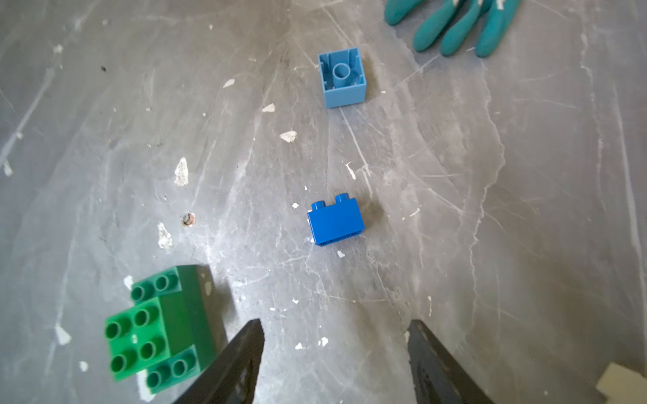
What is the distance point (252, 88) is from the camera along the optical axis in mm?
201

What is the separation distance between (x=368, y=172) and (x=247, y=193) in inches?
3.82

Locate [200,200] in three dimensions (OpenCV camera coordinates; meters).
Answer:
(-0.104, -0.002, 0.182)

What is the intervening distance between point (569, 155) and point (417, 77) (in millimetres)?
131

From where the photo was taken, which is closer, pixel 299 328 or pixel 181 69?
pixel 299 328

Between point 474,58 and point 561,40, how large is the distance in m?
0.077

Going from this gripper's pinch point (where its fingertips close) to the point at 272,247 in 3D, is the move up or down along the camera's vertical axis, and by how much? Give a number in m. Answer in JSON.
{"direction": "up", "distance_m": 0.019}

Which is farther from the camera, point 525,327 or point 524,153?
point 524,153

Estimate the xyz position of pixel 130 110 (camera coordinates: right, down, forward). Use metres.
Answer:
(-0.178, -0.077, 0.202)

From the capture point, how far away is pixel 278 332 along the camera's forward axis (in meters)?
0.160

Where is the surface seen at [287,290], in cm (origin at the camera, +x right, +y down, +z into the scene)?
(-3.1, 5.9, 16.6)

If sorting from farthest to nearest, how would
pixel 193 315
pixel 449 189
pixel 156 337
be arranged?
pixel 449 189 > pixel 193 315 > pixel 156 337

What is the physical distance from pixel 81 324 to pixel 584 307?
1.170 ft

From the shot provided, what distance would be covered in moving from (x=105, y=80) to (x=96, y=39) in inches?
1.89

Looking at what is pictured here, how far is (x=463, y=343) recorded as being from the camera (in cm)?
15.4

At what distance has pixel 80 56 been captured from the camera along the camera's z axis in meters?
0.217

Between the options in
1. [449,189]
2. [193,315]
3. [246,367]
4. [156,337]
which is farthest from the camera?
[449,189]

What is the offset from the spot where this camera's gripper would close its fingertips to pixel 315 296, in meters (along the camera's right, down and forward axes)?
(-0.011, 0.012, 0.069)

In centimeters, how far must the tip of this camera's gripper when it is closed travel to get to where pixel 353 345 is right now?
7.5

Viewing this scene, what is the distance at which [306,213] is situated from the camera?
17.6 centimetres

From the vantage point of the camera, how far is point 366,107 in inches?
7.59

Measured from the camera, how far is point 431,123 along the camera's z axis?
0.187m

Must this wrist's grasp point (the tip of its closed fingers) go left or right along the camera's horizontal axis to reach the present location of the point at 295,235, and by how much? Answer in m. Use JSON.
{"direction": "left", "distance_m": 0.028}

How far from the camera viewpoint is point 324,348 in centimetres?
15.7

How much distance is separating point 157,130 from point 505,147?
0.949ft

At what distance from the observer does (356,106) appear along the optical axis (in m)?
0.193

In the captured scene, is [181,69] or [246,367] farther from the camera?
[181,69]
